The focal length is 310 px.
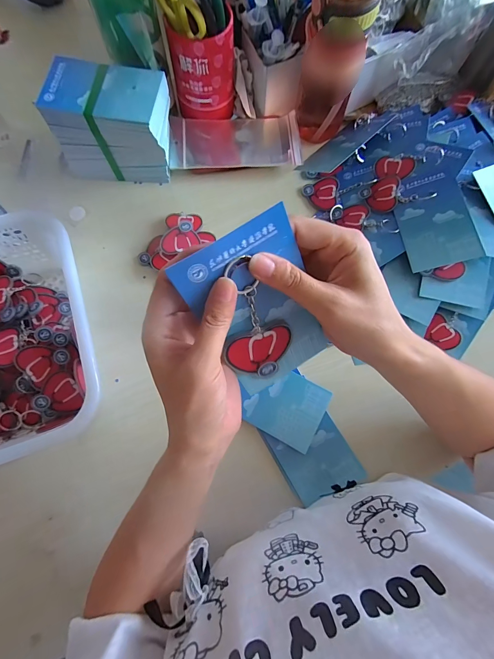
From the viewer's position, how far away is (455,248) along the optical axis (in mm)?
379

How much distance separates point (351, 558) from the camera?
0.734 feet

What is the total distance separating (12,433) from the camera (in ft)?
1.192

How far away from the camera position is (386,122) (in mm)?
448

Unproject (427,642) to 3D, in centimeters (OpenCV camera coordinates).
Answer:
(9.3, 16.1, 15.9)

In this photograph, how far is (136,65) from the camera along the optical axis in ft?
1.317

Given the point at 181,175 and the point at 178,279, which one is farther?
the point at 181,175

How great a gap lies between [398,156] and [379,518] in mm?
452

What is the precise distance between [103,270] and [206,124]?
0.955 ft

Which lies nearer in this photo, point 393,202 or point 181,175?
point 393,202

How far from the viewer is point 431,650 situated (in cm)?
15.4

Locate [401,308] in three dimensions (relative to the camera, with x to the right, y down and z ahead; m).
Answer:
(0.199, -0.027, 0.398)

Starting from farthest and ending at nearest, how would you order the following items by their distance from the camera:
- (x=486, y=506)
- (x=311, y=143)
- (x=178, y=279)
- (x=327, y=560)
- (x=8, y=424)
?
(x=311, y=143)
(x=8, y=424)
(x=486, y=506)
(x=327, y=560)
(x=178, y=279)

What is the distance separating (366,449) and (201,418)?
303 mm

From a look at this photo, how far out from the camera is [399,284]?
40.0cm

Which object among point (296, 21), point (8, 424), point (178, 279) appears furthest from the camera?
point (296, 21)

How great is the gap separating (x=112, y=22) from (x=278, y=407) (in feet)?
1.631

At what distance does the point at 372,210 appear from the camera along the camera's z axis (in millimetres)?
429

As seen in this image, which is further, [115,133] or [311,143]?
[311,143]

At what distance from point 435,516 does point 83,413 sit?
0.315 meters

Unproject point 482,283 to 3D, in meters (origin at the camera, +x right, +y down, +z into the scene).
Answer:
(0.302, -0.059, 0.396)

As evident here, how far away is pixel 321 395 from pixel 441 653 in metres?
0.240

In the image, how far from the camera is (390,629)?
0.555ft
